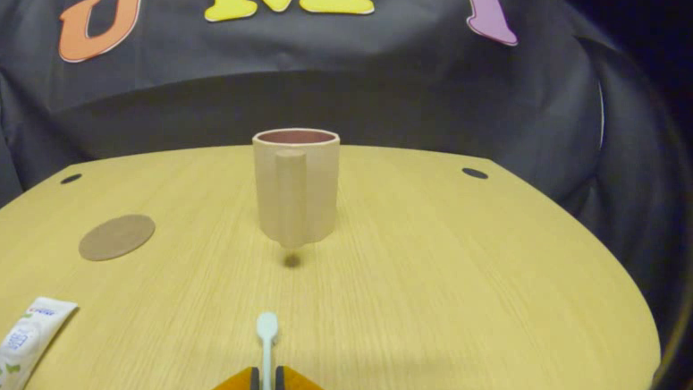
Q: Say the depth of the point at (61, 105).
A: It's about 44.5 cm away.
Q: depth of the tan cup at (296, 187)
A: Maybe 21.7 cm.
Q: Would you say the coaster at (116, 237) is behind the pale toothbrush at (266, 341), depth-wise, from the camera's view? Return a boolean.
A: true
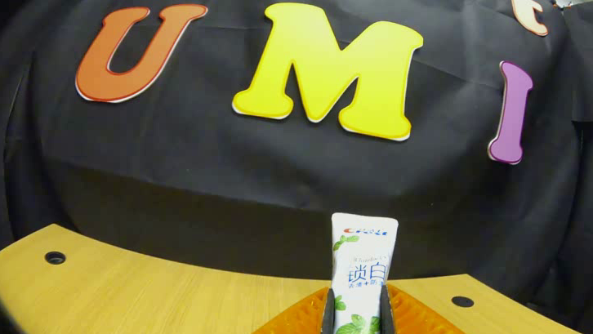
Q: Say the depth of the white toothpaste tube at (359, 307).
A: It's about 11.2 cm away.
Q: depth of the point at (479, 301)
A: Maybe 36.3 cm.
